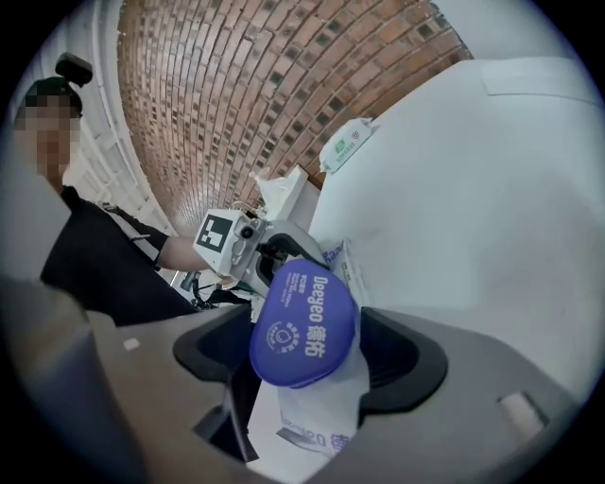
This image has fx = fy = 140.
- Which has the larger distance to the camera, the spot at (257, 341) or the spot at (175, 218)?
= spot at (175, 218)
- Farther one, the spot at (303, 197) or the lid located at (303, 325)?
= spot at (303, 197)
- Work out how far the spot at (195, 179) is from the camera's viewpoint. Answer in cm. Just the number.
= 99.4
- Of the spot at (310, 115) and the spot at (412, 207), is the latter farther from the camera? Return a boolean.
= false
